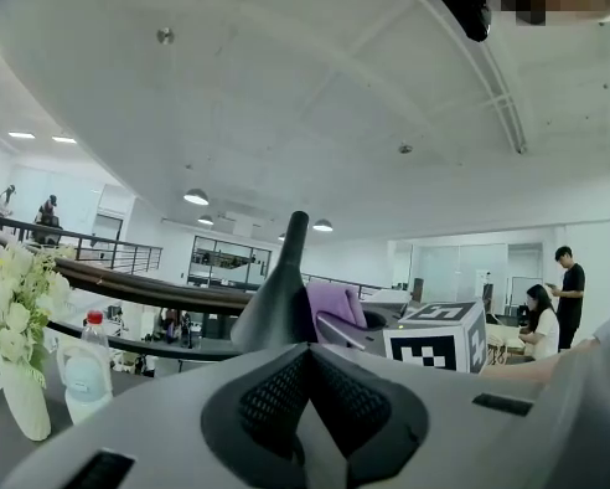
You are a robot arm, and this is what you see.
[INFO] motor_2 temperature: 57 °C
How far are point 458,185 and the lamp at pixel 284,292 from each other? ~13 feet
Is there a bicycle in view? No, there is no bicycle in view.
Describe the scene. A gripper with dark textured fingers is seen up close in a bright, white-walled indoor space. Around it are white flowers in a vase, a bottle with a red cap, a dark cone-shaped object, a purple cloth and a box with black-and-white markers. Two people are in the background on the right, with railings and hanging lamps further back.
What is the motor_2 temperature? The motor_2 temperature is 57 °C.
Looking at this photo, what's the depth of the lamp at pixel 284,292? ~1 foot
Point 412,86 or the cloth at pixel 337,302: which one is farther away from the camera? point 412,86
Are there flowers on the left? Yes, there are flowers on the left.
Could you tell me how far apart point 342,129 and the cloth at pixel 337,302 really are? ~11 feet
